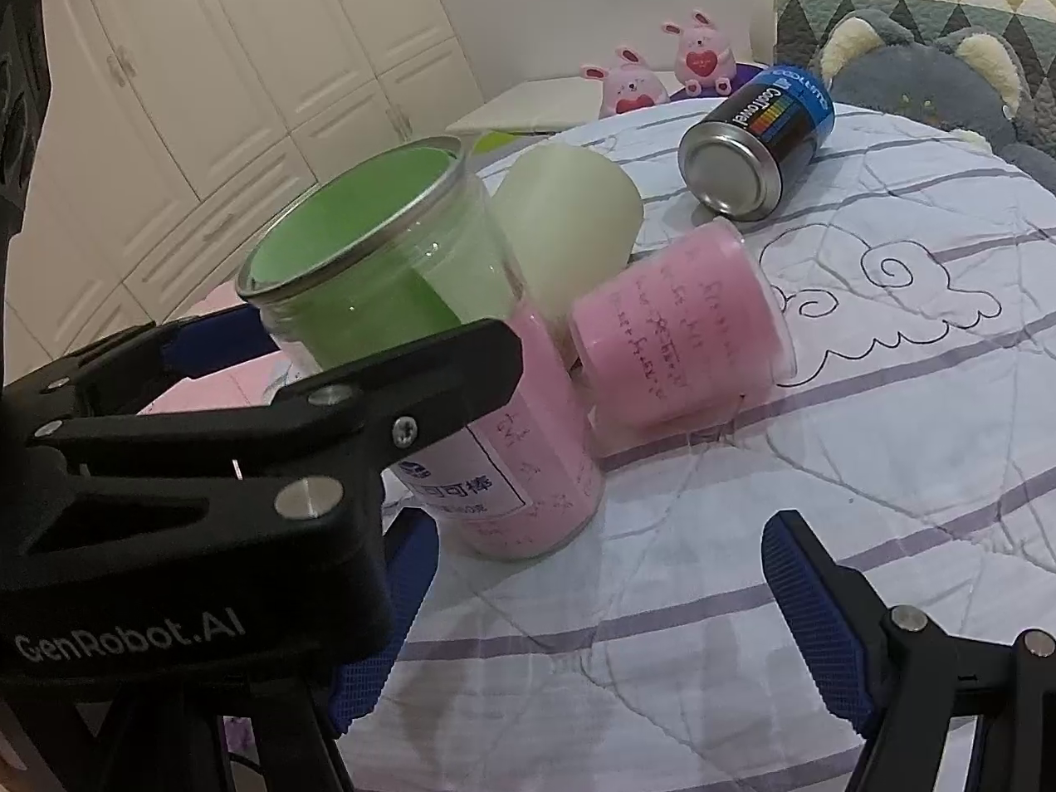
Q: how wide the pink cup at [682, 334] is? Tell me briefly.
A: Maybe 7.1 cm.
Q: Tell me the distance between the white wardrobe at [249, 31] and the pink cup at [682, 334]. Tell me briefly.
A: Around 200.0 cm.
Q: Please tell me whether the pink cup at [682, 334] or the white wardrobe at [249, 31] is farther from the camera. Tell me briefly.
A: That would be the white wardrobe.
